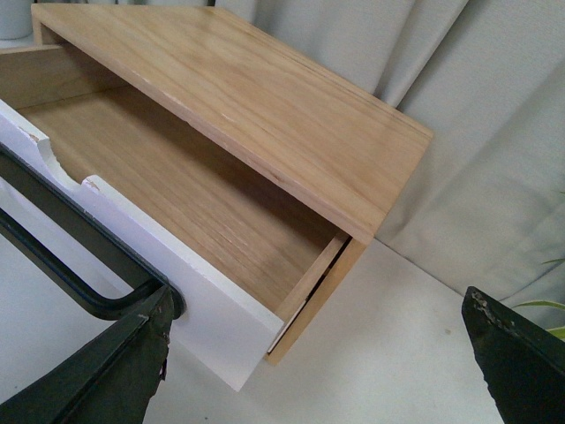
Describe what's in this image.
A wrist camera view shows a wooden box-like unit with an open white-fronted drawer that has a black handle, on a white surface in front of a pale curtain, with two dark gripper fingers at the bottom corners.
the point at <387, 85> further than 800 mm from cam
No
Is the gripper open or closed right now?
The gripper is open, with its two fingers spread well apart.
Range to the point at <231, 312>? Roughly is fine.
177 mm
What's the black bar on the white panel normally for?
It's a handle, used for pulling the drawer open or pushing it shut.
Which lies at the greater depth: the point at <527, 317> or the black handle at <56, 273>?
The point at <527, 317>
